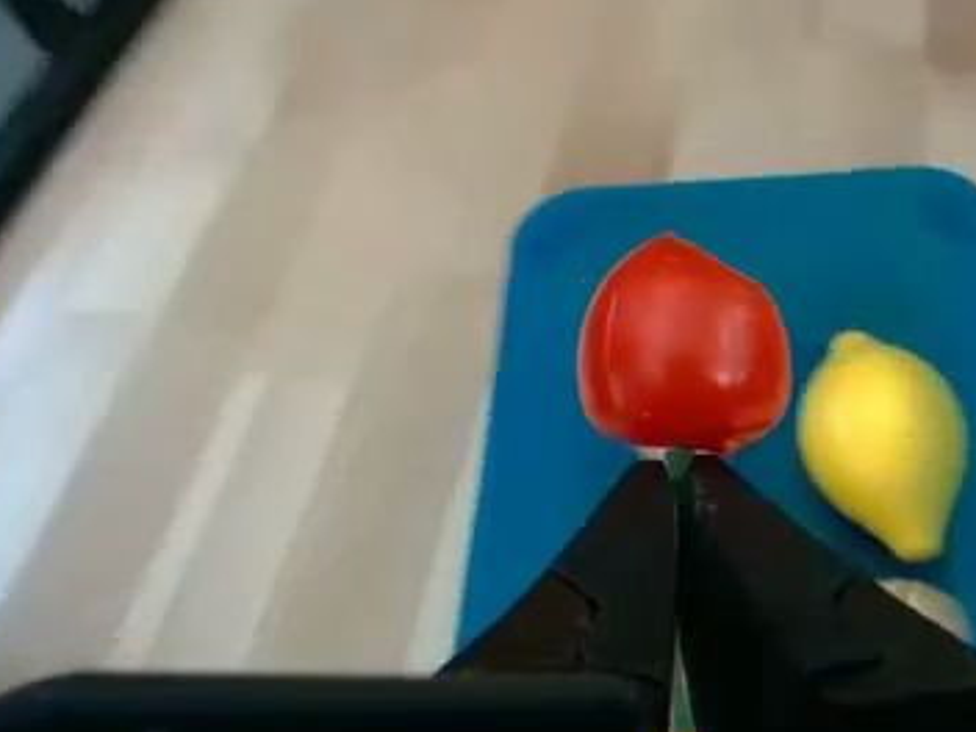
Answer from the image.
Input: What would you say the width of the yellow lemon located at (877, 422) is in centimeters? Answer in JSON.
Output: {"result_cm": 4.2}
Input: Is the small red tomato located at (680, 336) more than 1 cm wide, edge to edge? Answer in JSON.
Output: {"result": true}
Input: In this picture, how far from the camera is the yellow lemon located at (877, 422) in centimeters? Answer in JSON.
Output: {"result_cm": 22.6}
